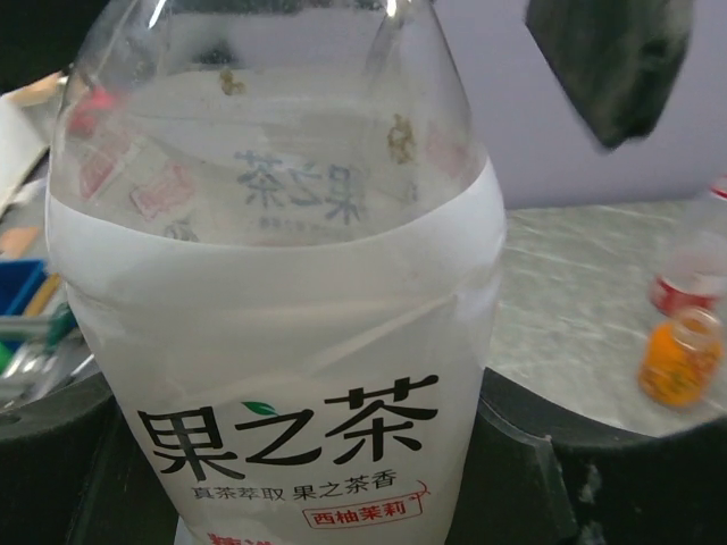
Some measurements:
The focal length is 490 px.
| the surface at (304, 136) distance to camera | 6.7 centimeters |
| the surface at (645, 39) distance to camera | 6.3 centimeters |
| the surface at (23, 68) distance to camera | 7.1 centimeters |
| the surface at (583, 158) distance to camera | 75.9 centimeters |
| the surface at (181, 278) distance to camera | 6.4 centimeters |
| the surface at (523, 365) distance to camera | 62.4 centimeters |
